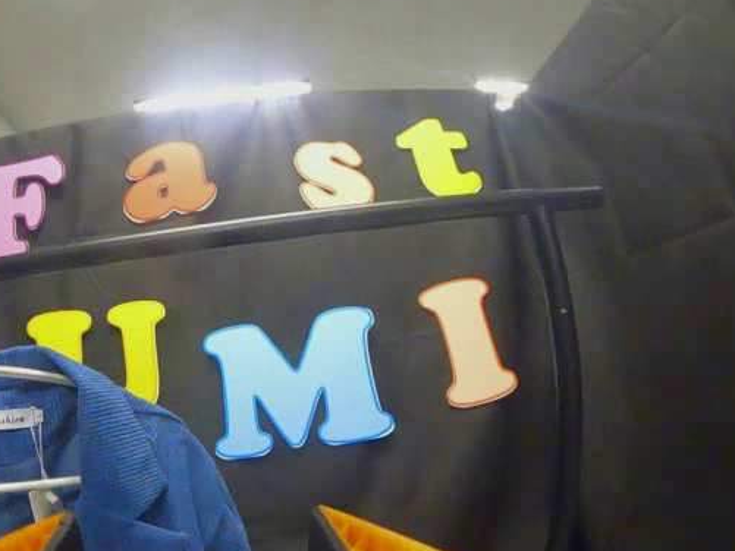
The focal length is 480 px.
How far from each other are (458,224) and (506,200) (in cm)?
84.5

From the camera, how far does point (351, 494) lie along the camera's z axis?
0.867 m

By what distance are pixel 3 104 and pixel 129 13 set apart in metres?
1.122

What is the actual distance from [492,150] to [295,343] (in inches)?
31.94

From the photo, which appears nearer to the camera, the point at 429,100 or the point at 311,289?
the point at 311,289

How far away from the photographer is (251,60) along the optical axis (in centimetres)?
239.4

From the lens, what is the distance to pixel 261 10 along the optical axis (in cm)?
204.6

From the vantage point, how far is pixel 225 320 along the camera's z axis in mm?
953

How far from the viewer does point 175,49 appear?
214.0 cm

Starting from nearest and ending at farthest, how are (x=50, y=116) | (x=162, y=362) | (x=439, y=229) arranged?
(x=162, y=362) → (x=439, y=229) → (x=50, y=116)

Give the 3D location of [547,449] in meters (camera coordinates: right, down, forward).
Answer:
(0.444, 0.414, 0.952)

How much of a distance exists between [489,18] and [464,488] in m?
2.643

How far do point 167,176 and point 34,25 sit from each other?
5.500 feet

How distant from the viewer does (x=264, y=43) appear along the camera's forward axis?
2.289 metres

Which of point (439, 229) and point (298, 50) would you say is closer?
point (439, 229)

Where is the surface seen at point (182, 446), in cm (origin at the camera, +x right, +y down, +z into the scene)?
(-13.8, 15.5, 32.7)

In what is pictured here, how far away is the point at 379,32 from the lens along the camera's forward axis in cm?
236.8

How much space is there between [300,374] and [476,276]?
47.3 centimetres

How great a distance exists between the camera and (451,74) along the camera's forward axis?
2.798 metres

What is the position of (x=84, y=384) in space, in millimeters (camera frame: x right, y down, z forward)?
(-187, 85, 266)

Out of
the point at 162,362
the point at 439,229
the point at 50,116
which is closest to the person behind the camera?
the point at 162,362

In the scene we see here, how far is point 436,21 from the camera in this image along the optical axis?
2.320 meters

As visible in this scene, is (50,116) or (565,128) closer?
(565,128)
